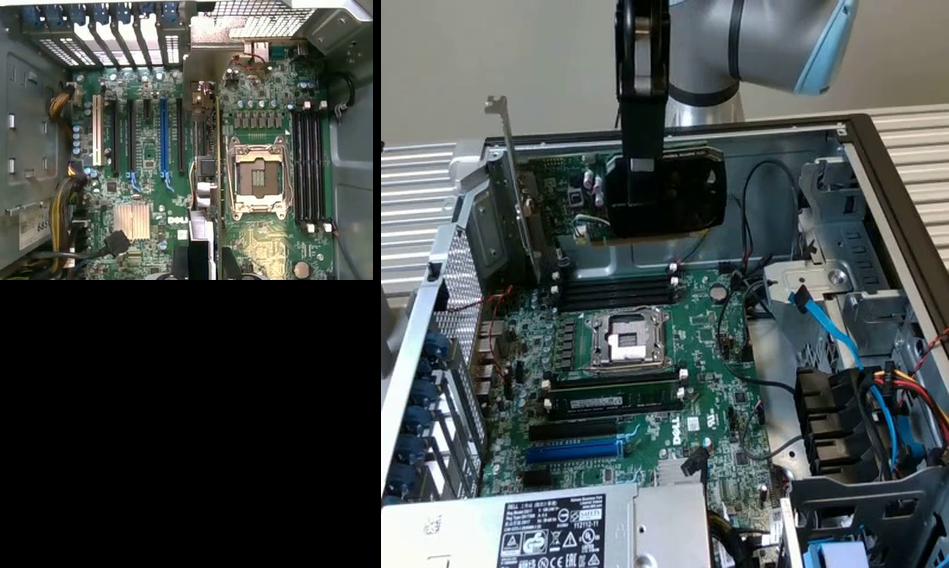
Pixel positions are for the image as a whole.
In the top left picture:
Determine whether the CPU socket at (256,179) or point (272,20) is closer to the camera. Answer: point (272,20)
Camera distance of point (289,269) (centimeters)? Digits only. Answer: 36.9
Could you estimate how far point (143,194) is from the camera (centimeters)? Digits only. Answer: 37.2
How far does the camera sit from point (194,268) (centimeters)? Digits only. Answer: 12.8
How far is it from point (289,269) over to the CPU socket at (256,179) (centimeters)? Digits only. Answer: 11.8
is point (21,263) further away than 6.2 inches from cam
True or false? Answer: true
